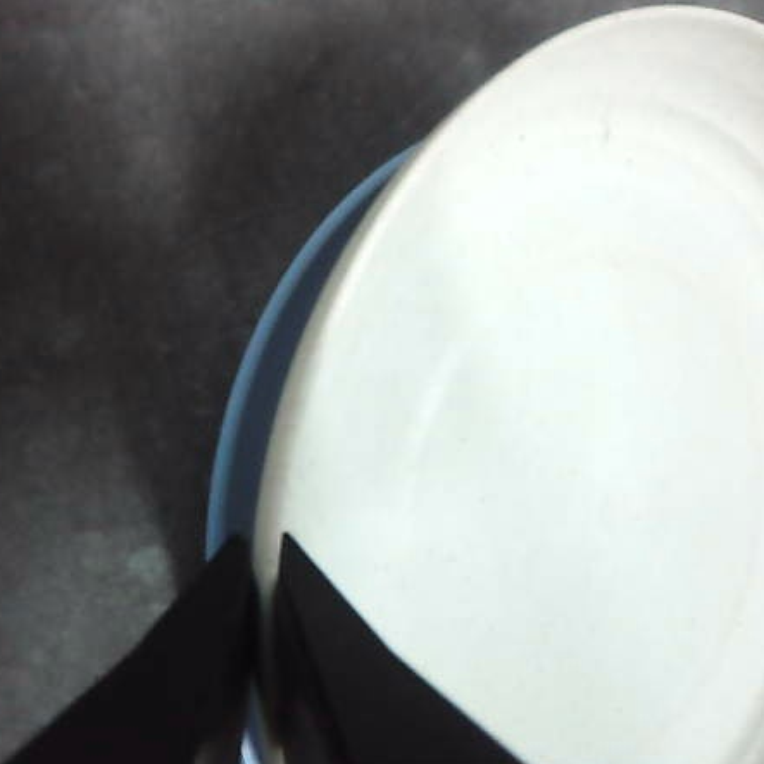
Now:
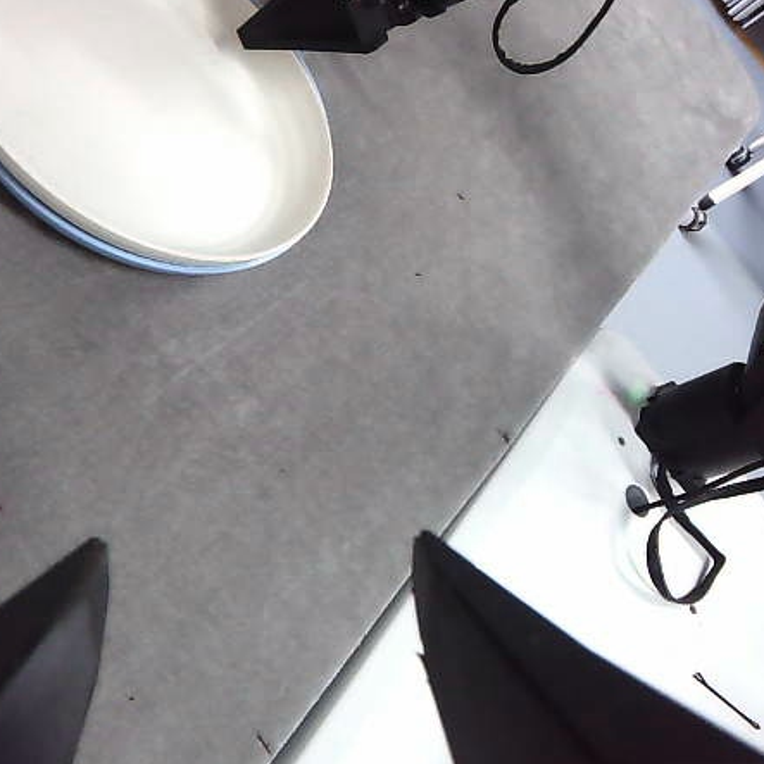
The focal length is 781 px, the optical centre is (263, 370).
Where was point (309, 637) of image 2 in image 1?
out of view
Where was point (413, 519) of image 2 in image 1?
out of view
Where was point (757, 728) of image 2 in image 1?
out of view
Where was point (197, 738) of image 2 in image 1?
out of view
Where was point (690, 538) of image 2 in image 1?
out of view
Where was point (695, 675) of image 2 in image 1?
out of view
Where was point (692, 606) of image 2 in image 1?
out of view
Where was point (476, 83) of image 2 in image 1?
out of view
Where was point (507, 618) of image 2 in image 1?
on the gripper
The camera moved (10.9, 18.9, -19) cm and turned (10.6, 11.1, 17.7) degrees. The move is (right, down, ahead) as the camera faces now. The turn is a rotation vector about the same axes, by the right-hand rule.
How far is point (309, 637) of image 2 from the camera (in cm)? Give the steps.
Match in image 1: out of view, so can't triangulate
Estimated depth ≈ 34.3 cm
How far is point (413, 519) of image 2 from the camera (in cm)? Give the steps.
Match in image 1: out of view, so can't triangulate
Estimated depth ≈ 39.3 cm
